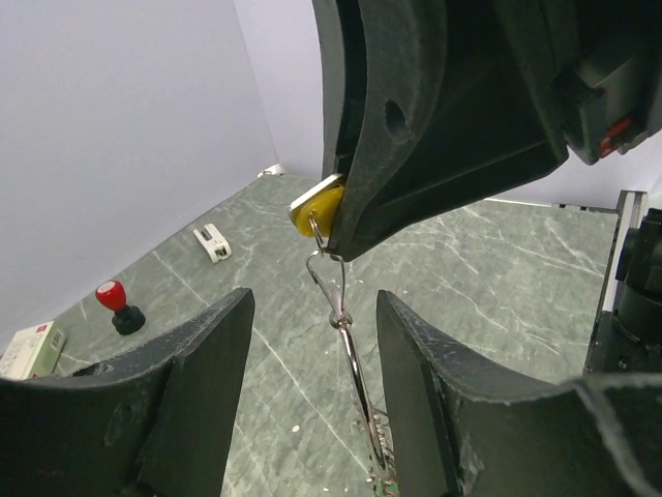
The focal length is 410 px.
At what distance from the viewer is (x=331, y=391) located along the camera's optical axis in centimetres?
42.8

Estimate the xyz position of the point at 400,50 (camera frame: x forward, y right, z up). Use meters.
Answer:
(0.067, 0.012, 0.033)

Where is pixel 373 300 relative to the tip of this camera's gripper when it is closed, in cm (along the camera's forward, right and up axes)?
(38.0, 5.6, -4.6)

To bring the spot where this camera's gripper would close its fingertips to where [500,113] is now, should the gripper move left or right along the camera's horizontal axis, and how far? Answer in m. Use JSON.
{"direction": "right", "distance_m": 0.037}

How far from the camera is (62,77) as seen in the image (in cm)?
60.3

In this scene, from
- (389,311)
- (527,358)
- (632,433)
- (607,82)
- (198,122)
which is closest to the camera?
(632,433)

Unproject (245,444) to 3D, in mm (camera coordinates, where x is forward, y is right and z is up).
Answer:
(397, -83, -191)

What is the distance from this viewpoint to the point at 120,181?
0.713 m

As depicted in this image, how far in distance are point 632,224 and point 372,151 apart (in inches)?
23.87

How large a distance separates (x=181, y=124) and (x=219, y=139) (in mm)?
95

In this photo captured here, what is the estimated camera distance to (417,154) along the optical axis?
100 millimetres

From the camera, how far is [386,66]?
7.3 centimetres

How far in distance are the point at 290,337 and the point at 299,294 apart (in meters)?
0.080

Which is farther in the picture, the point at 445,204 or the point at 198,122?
the point at 198,122

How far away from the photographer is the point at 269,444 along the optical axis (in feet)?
1.290

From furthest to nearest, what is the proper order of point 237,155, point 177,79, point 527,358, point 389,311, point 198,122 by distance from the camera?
point 237,155, point 198,122, point 177,79, point 527,358, point 389,311

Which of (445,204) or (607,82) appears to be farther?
(445,204)

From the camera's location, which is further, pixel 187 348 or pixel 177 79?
pixel 177 79

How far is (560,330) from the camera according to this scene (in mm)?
432

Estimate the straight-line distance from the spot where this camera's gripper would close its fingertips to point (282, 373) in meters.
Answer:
0.340

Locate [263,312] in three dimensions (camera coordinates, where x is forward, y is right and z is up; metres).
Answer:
(0.556, -0.091, -0.083)

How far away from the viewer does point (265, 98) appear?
908 millimetres

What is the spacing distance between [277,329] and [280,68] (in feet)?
1.881

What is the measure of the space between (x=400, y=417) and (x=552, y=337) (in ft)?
1.342

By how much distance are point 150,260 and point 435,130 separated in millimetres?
736

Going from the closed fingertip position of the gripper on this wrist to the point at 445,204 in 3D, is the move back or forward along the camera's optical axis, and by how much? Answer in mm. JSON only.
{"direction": "back", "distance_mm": 21}

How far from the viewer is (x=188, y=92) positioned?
77.6 cm
